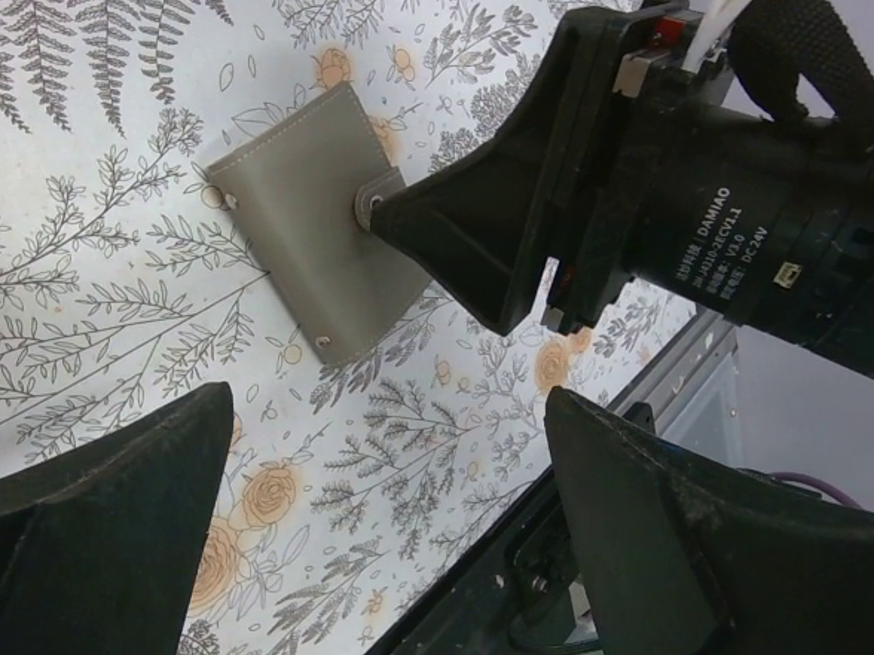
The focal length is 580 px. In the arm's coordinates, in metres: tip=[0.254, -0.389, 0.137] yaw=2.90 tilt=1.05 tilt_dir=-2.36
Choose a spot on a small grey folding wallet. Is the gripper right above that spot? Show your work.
Small grey folding wallet: pixel (298, 180)
Going straight down, the gripper lands at: (192, 364)
Gap right in the picture: about 0.036 m
Gap up in the picture: about 0.076 m
Picture right, in the arm's axes = (cos(yaw), sin(yaw)) = (cos(2.90), sin(2.90)) = (-0.971, 0.239)
Picture up, in the arm's axes = (-sin(yaw), cos(yaw)) = (-0.239, -0.971)
Move = gap right * picture right + gap up * picture up = 0.036 * (-0.971, 0.239) + 0.076 * (-0.239, -0.971) = (-0.053, -0.065) m
New position = tip + move = (0.254, -0.389) + (-0.053, -0.065) = (0.201, -0.454) m
Distance to move = sqrt((-0.053)^2 + (-0.065)^2) = 0.084 m
Lined up (within 0.02 m)? 0.084 >= 0.02, so no
